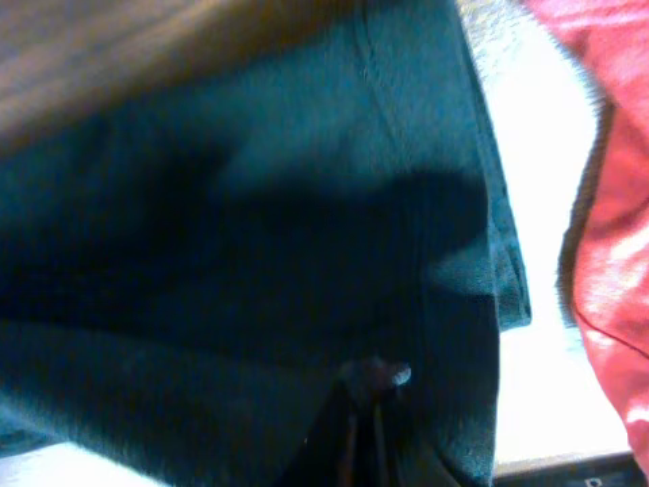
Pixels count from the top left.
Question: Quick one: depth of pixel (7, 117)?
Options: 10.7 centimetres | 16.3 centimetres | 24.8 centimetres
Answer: 16.3 centimetres

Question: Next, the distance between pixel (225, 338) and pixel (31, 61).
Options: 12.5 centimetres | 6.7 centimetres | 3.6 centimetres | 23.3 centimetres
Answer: 12.5 centimetres

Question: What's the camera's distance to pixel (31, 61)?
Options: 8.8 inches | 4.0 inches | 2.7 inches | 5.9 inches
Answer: 5.9 inches

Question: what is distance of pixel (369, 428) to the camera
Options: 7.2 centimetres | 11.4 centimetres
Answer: 7.2 centimetres

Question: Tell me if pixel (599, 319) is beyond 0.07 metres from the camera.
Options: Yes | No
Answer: Yes

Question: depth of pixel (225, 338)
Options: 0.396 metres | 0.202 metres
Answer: 0.202 metres

